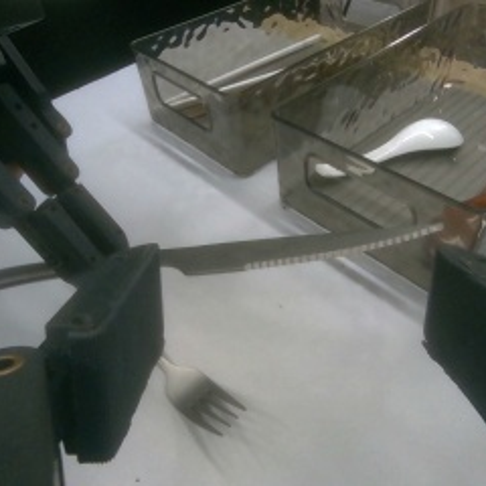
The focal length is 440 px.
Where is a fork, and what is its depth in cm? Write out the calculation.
Position in the image: (197, 395)
Edges: (181, 410), (207, 377)
Apparent span = sqrt((207 - 181)**2 + (410 - 377)**2) = 42 px
Physical span ~ 2.2 cm
Depth = focal length * physical span / apparent span = 440 * 2.2 / 42 = 23.0 cm
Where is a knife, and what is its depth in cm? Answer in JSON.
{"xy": [274, 252], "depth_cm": 17.3}
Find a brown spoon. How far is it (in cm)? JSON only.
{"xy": [462, 221], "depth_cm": 22.4}
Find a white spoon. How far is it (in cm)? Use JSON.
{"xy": [430, 134], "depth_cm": 35.9}
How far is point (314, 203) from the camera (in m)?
0.311
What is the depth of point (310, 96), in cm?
31.5
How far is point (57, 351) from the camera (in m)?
0.066
